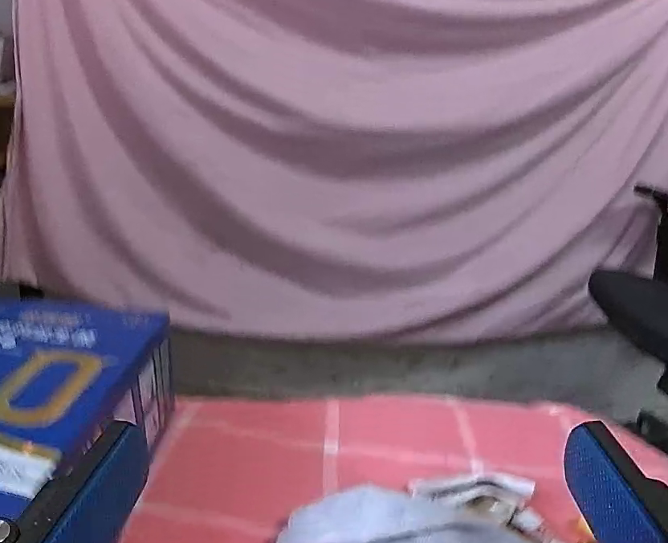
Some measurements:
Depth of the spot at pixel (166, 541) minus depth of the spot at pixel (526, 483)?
-49 mm
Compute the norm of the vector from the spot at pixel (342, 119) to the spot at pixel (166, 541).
897 mm
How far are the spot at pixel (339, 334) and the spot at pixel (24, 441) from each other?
956 mm
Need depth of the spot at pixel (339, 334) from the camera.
1095 mm
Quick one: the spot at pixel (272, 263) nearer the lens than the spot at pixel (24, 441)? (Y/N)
N
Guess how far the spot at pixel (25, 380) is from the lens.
192 mm
